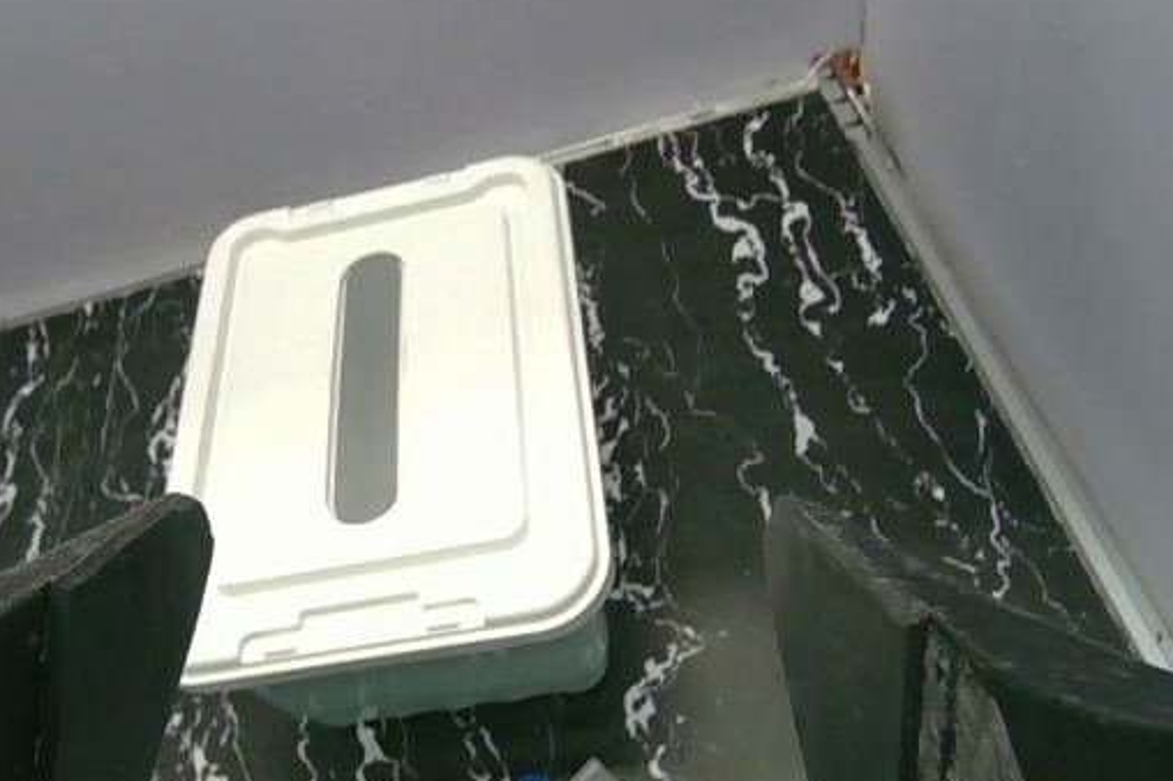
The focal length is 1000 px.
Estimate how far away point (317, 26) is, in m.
0.71
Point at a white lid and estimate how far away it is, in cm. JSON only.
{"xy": [377, 366], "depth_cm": 50.2}
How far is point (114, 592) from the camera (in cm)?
11.7
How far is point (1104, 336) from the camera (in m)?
0.50
